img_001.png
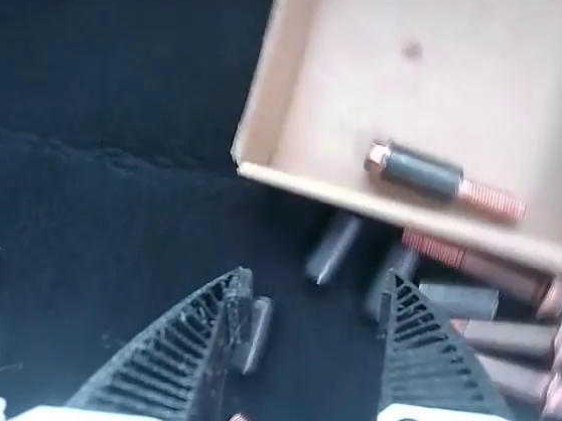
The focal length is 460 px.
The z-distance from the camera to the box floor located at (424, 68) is 24.6 cm.
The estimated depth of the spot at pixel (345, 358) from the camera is 24.5 cm.
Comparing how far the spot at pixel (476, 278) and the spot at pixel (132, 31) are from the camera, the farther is the spot at pixel (132, 31).
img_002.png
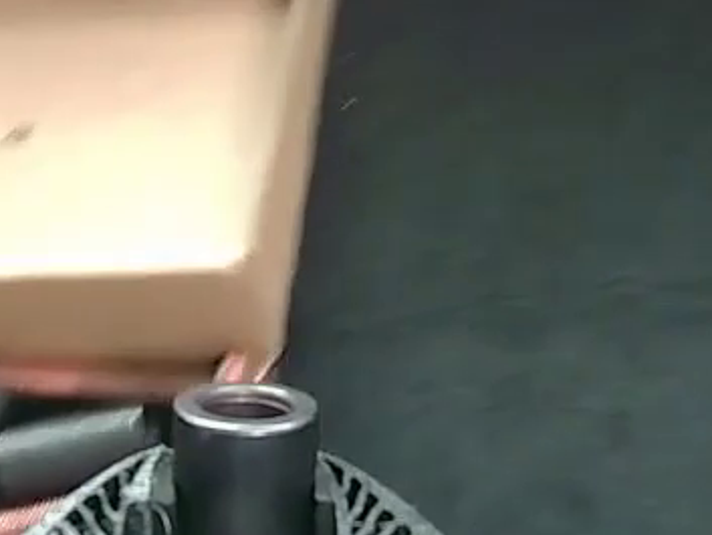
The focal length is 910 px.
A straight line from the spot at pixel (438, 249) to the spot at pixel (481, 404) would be 5.0 cm long.
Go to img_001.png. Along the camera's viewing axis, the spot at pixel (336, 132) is 25.3 cm out.
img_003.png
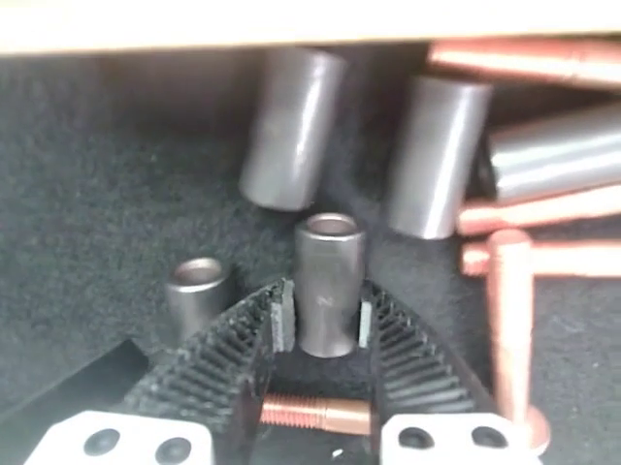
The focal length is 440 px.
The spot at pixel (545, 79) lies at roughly 9.8 cm from the camera.
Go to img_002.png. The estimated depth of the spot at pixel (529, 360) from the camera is 23.2 cm.
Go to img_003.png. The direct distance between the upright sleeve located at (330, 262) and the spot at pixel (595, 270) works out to 6.9 cm.
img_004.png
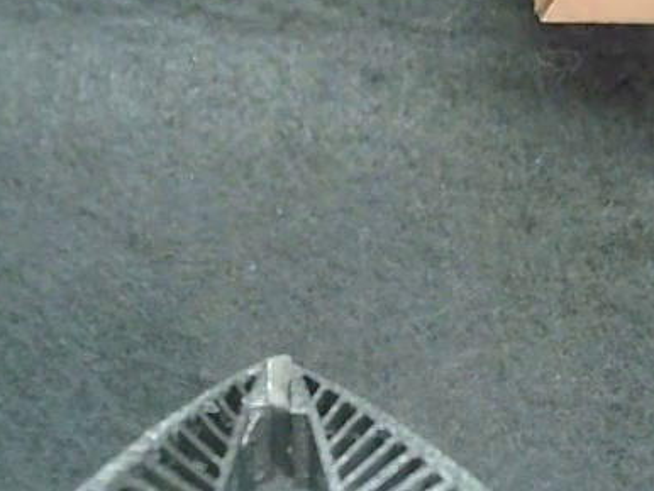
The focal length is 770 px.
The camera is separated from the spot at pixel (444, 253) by 16.4 cm.
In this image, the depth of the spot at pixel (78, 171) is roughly 16.2 cm.
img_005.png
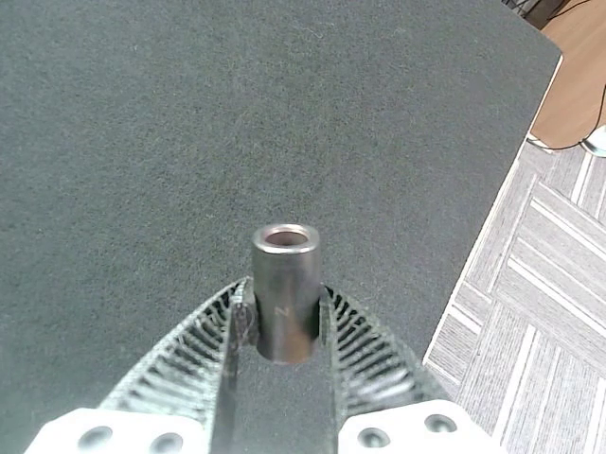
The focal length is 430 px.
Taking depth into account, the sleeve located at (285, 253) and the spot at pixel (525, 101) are 27.2 cm apart.
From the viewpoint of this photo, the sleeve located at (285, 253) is 11.1 cm away.
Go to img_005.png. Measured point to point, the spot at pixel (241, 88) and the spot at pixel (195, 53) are 3.4 cm apart.
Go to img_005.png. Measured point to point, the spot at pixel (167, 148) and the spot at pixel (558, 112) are 116.0 cm apart.
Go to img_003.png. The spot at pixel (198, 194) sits 13.3 cm from the camera.
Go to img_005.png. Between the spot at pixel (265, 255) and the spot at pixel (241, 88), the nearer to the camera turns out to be the spot at pixel (265, 255).
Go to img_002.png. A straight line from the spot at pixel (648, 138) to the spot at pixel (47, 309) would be 17.3 cm long.
